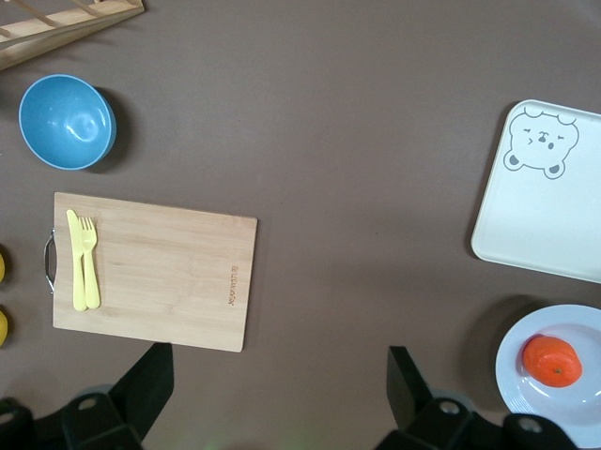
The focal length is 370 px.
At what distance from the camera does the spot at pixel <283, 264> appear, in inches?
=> 24.4 in
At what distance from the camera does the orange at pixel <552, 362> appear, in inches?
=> 23.9 in
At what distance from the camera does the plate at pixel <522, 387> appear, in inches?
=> 25.6 in
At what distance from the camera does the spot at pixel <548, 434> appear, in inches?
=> 3.7 in
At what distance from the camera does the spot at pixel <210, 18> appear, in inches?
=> 21.7 in
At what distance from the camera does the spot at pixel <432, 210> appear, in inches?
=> 23.8 in
